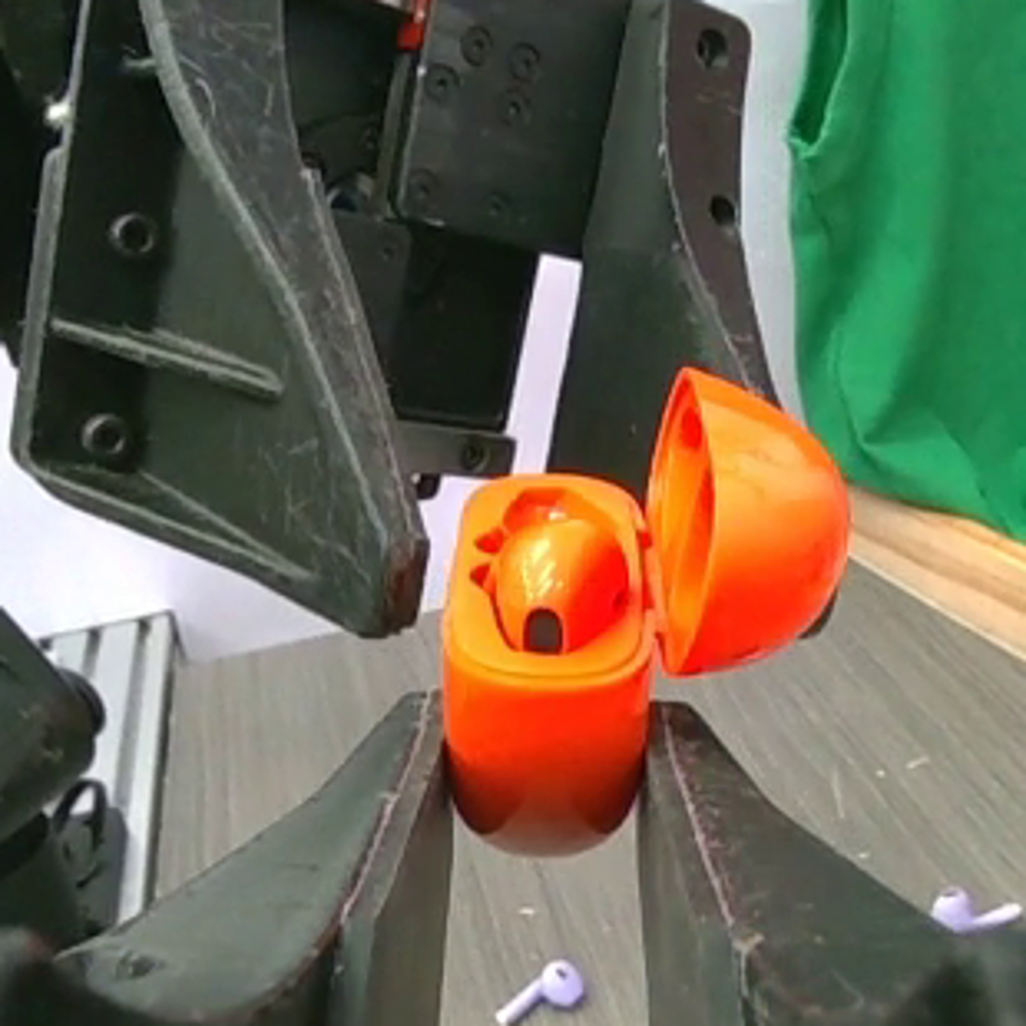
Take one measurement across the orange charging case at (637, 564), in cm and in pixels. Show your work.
Real span ~ 4.7 cm
Edge pixels: (452, 760), (783, 412)
Span in pixels = sqrt((783 - 452)**2 + (760 - 412)**2) = 480 px
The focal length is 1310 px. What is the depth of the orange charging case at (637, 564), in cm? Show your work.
Distance from the camera = focal length * real span / span in pixels = 1310 * 4.7 / 480 = 12.8 cm
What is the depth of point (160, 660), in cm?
74.7
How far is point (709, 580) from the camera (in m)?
0.12
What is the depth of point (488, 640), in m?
0.12
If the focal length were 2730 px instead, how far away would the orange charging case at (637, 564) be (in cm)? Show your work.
Distance from the camera = focal length * real span / span in pixels = 2730 * 4.7 / 480 = 26.7 cm
